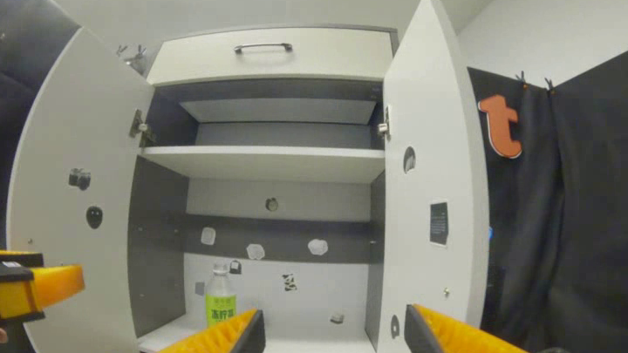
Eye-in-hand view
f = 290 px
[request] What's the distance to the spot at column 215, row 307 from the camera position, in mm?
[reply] Looks like 453 mm.
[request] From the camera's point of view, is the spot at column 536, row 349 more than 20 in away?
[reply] yes
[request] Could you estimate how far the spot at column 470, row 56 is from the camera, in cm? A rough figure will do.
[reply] About 167 cm from the camera.
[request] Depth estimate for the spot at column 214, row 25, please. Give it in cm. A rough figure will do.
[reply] 193 cm or so.
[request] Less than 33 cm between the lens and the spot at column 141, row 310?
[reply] no
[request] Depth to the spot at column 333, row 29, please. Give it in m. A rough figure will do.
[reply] Maybe 0.53 m.
